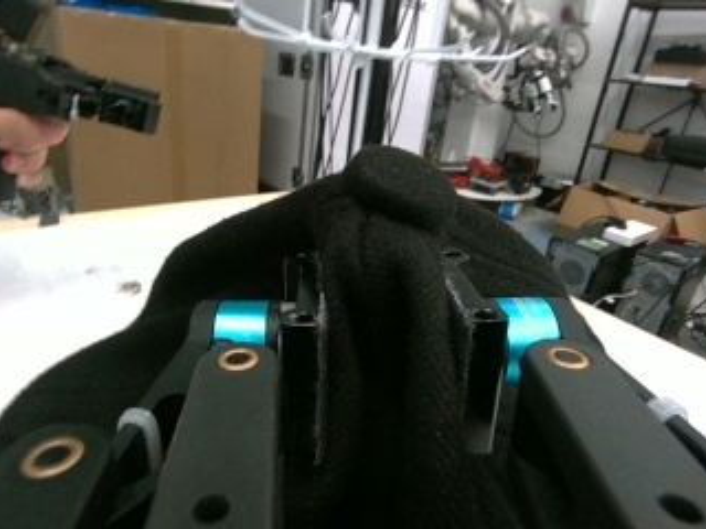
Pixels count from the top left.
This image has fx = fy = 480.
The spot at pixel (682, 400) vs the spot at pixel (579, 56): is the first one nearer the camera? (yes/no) Yes.
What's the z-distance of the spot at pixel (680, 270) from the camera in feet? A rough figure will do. About 5 ft.
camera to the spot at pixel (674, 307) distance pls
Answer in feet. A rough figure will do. Its depth is about 5 ft.
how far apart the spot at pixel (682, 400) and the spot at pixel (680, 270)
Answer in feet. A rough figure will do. roughly 5 ft
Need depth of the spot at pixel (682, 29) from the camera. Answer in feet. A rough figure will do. It's 9 ft away.
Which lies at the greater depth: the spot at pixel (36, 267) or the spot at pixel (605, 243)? The spot at pixel (605, 243) is the more distant one.
